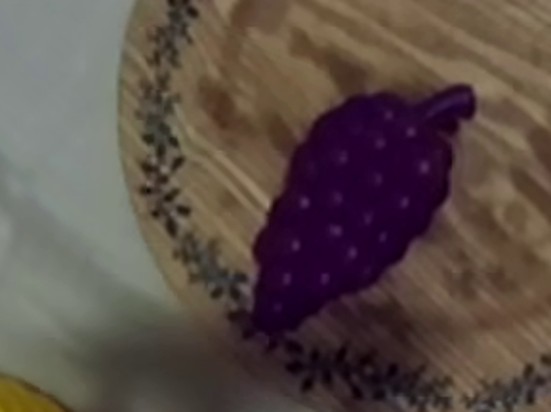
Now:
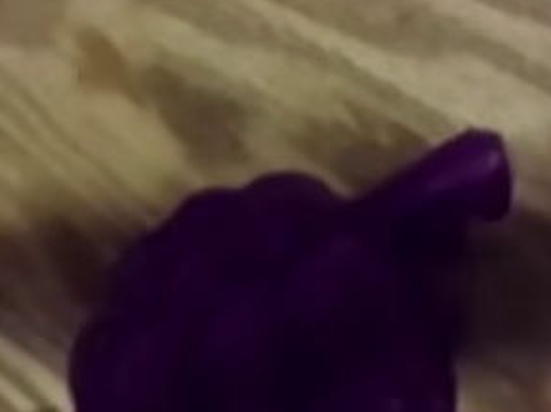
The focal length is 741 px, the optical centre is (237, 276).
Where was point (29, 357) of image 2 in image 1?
[248, 178]
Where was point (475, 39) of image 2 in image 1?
[469, 53]
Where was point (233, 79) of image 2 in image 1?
[363, 59]
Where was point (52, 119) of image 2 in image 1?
[277, 66]
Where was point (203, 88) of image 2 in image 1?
[349, 61]
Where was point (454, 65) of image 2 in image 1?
[459, 63]
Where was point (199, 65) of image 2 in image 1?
[348, 51]
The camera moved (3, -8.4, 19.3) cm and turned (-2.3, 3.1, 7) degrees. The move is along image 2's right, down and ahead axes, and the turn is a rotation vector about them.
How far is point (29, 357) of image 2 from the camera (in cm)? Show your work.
In image 1: (248, 178)
Lens distortion: too large to triangulate
Estimated depth ≈ 17.6 cm
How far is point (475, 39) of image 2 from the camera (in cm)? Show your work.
In image 1: (469, 53)
Lens distortion: too large to triangulate
Estimated depth ≈ 14.6 cm
